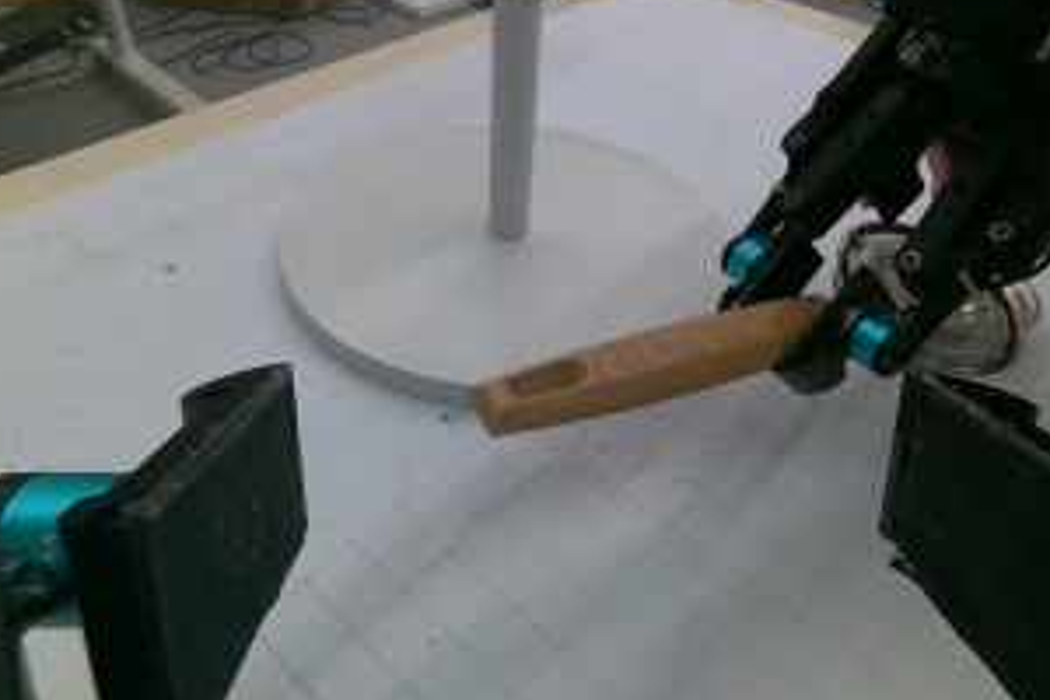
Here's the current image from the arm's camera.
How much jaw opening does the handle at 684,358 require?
1.9 cm.

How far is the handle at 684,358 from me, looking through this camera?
21.3 cm.

